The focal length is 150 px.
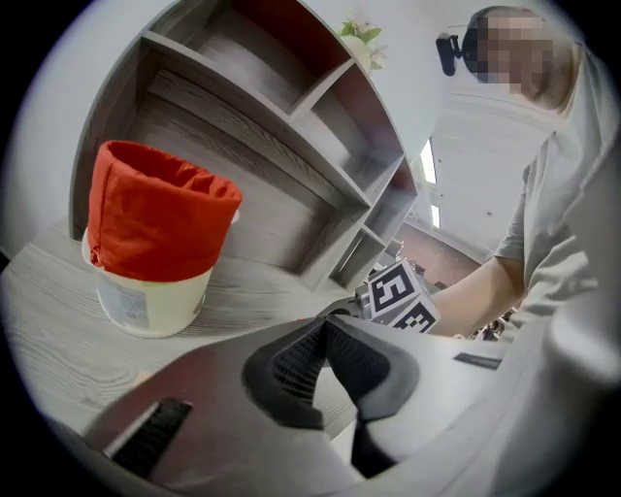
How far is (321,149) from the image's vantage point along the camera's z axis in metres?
0.253

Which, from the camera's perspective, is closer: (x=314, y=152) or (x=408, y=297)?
(x=408, y=297)

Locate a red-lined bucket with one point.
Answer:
(160,214)

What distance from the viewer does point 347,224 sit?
0.459 m

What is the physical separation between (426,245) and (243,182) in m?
5.321

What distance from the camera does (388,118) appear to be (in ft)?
0.941

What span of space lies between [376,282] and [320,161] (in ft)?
0.891

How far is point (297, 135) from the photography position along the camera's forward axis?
0.225 meters

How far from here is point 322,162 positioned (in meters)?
0.298

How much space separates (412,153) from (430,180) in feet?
6.426

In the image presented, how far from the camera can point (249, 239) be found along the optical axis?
0.400 meters

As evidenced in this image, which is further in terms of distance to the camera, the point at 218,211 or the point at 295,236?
the point at 295,236

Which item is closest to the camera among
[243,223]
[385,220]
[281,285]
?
[243,223]

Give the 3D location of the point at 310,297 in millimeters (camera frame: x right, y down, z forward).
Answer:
(-16, 168, 457)

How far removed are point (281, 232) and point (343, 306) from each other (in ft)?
0.998

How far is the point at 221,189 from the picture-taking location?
194 millimetres

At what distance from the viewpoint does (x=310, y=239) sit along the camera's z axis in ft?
1.710

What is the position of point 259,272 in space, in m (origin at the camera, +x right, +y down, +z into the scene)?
(-0.169, 0.080, 0.416)
